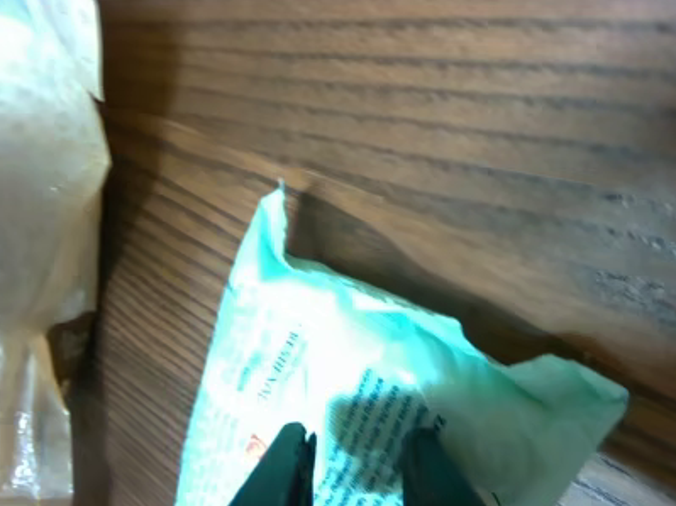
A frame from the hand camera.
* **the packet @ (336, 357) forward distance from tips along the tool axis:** 1 cm
